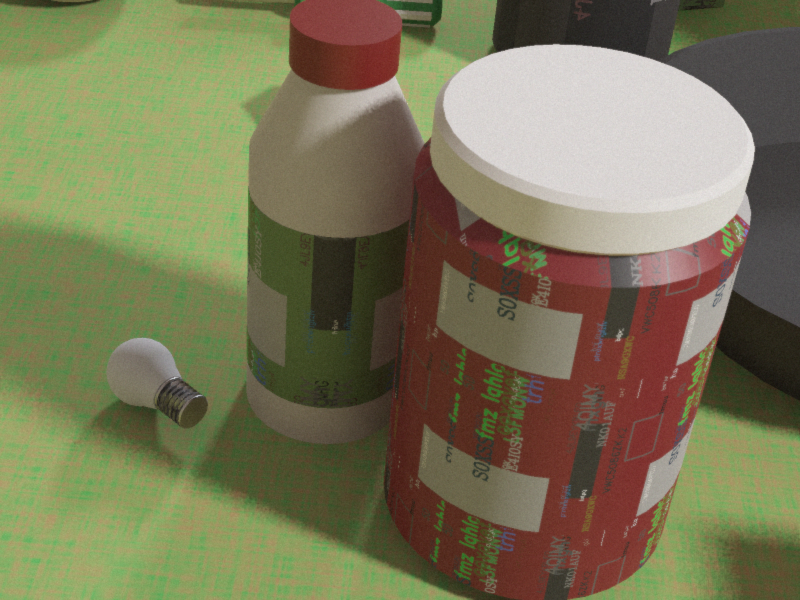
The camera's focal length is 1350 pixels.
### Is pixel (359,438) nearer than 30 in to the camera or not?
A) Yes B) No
A) Yes

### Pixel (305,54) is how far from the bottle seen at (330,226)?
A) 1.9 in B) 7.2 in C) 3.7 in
A) 1.9 in

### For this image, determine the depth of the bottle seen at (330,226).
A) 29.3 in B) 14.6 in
B) 14.6 in

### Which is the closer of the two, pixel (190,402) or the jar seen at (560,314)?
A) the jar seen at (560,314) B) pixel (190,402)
A) the jar seen at (560,314)

